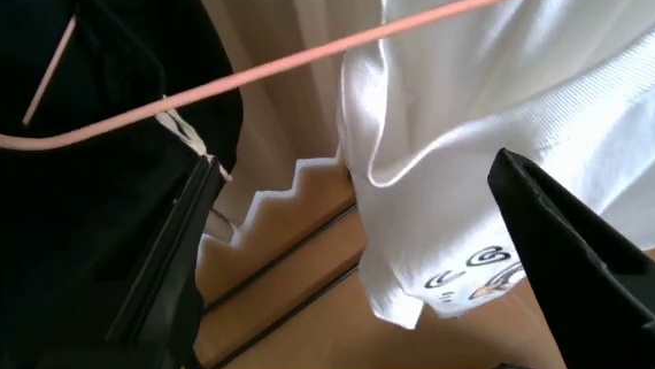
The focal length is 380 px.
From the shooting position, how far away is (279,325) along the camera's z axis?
1125mm

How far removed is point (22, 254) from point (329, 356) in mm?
960

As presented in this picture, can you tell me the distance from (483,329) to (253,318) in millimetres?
666

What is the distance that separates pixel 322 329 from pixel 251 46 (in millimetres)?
799

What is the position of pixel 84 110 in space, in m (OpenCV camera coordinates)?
(-0.209, -0.064, 0.320)

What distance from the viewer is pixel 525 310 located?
1041 mm

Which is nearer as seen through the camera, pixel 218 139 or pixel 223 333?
pixel 218 139

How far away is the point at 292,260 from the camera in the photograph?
119.1 centimetres

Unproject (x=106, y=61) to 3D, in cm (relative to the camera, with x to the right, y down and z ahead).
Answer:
(-19.1, -10.7, 32.0)

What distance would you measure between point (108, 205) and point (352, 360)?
3.056ft

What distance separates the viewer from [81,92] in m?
0.317

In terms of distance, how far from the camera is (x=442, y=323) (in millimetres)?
1058

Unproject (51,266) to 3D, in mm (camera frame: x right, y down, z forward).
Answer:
(-196, 58, 263)

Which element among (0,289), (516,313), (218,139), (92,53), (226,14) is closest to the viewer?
(0,289)

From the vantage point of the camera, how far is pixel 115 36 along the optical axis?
30.6 centimetres

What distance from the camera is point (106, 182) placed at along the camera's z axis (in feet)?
0.976

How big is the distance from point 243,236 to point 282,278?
198mm

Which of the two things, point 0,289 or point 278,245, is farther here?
point 278,245

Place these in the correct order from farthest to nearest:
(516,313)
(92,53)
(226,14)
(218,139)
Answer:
(516,313) > (226,14) > (218,139) > (92,53)

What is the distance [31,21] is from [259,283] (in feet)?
3.248

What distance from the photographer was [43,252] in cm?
25.9

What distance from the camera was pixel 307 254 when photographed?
1.192 meters
